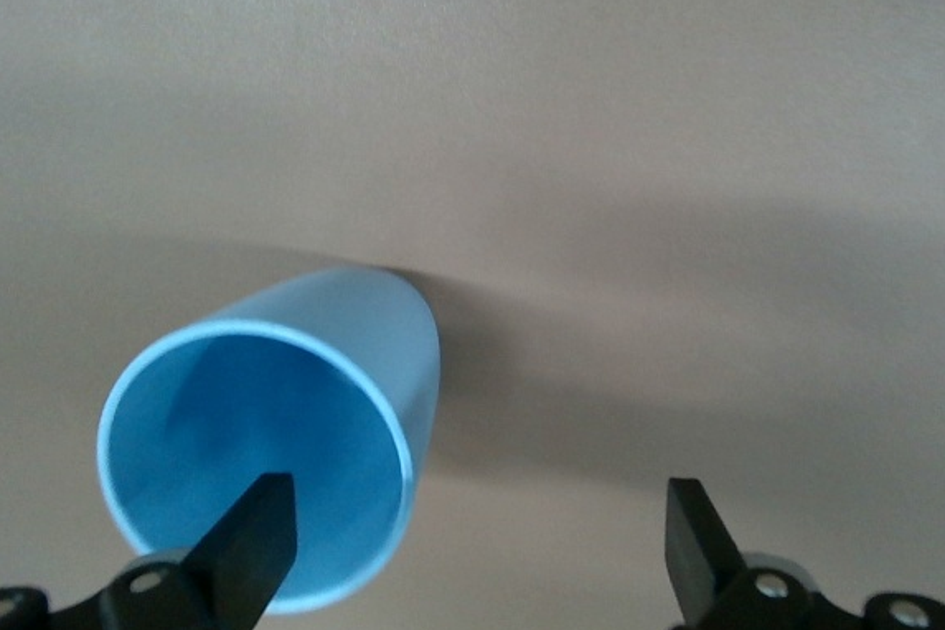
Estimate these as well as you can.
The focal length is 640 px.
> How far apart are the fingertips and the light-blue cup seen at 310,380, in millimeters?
Something like 108 mm.
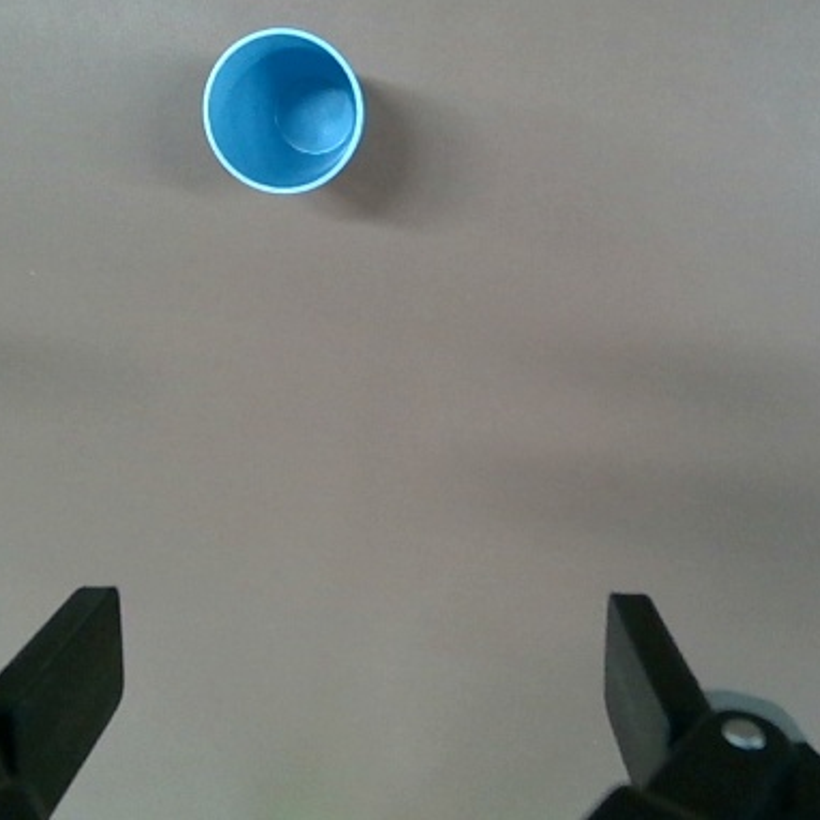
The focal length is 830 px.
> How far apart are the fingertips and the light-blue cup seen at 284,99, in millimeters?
Something like 387 mm.
